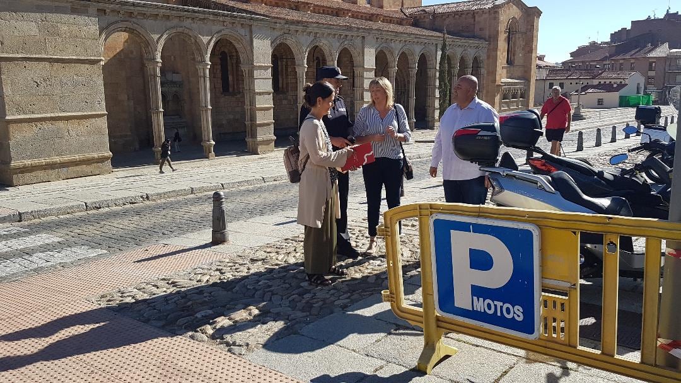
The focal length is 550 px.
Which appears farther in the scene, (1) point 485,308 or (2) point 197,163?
(2) point 197,163

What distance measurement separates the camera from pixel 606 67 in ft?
241

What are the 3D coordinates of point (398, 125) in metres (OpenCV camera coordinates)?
(0.61, -0.70, 5.89)

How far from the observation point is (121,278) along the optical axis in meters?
5.67

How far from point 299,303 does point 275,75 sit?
21990mm

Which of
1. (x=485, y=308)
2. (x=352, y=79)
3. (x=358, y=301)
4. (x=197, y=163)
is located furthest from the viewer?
(x=352, y=79)

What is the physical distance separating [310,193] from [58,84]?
10.3m

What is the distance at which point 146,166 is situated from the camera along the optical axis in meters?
15.3

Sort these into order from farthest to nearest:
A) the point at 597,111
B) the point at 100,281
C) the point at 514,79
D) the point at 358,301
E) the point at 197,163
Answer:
1. the point at 597,111
2. the point at 514,79
3. the point at 197,163
4. the point at 100,281
5. the point at 358,301

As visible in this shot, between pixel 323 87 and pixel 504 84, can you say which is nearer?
pixel 323 87

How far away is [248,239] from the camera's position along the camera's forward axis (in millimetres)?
7168

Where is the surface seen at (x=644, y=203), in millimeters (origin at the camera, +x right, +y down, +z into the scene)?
(2429, 98, 4418)

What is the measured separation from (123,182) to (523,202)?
35.2ft

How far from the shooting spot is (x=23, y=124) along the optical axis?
12273 mm

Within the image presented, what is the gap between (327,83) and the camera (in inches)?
195

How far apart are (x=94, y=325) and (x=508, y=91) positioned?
33415mm

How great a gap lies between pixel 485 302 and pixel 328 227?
223cm

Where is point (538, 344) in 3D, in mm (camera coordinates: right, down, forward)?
(1060, 821, 2957)

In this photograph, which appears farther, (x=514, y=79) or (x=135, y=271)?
(x=514, y=79)

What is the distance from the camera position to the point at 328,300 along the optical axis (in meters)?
4.75

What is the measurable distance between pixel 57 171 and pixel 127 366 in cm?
1084

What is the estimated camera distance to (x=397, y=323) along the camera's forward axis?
13.7 feet

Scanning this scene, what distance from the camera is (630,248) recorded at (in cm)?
414
